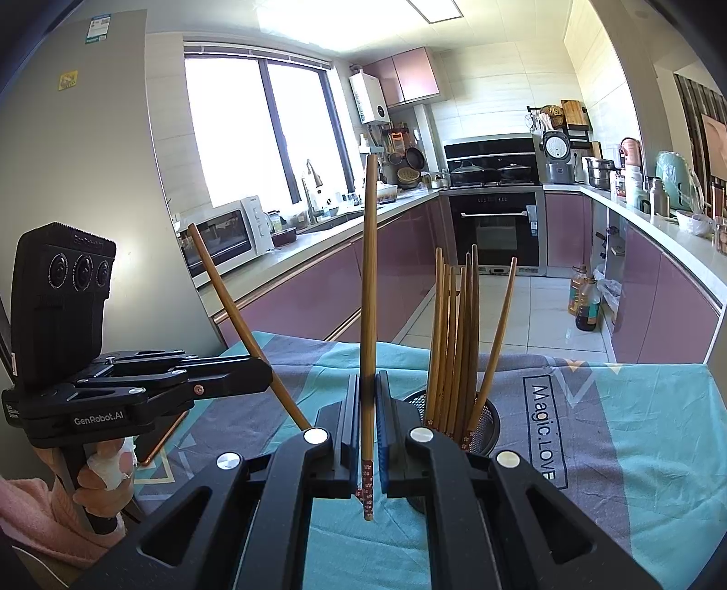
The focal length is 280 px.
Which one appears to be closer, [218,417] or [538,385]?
[538,385]

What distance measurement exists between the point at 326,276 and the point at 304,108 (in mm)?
1584

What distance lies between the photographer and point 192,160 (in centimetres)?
103.4

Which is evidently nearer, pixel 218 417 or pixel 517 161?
pixel 218 417

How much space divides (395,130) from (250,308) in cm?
241.8

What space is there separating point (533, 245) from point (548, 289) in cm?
37.9

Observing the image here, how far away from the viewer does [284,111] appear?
1621 mm

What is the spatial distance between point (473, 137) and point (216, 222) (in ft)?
7.60

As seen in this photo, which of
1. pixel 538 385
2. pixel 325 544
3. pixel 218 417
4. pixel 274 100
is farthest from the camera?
pixel 274 100

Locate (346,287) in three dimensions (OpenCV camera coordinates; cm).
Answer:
(-7.3, -3.2, 117.6)

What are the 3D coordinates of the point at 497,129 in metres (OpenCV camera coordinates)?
(1.235, -1.567, 2.066)

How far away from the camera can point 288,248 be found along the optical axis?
1.07 meters

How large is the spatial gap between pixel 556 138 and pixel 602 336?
166.7 cm

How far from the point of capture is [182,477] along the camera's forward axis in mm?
250

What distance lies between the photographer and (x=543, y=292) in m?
1.78

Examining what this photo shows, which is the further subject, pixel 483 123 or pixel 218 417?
pixel 483 123

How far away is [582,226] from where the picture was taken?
1623 mm

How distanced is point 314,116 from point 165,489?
93.39 inches

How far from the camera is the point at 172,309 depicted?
48.9 centimetres

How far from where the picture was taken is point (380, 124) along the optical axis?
2.27 m

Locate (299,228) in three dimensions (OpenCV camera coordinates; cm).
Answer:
(-35.7, -37.8, 152.9)

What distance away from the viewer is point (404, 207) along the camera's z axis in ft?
5.34

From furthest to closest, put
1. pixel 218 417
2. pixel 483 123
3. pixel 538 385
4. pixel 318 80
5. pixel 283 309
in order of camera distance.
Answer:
pixel 483 123 > pixel 318 80 > pixel 283 309 > pixel 218 417 > pixel 538 385
